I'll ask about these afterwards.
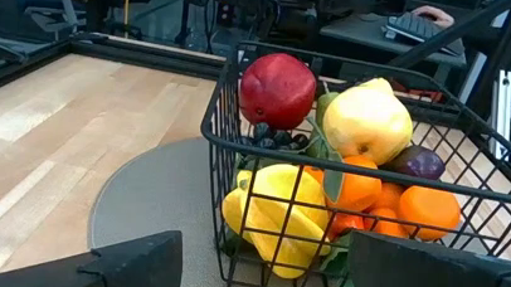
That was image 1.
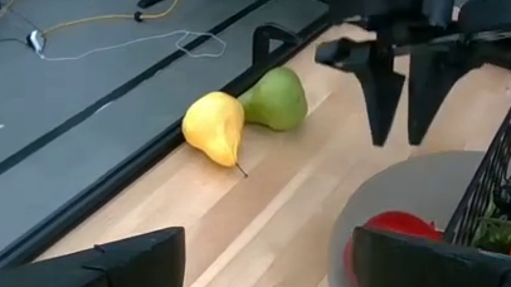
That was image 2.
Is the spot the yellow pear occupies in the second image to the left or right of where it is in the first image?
Left
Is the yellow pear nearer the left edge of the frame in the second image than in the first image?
Yes
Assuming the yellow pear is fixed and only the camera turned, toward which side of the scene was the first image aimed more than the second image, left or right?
Left
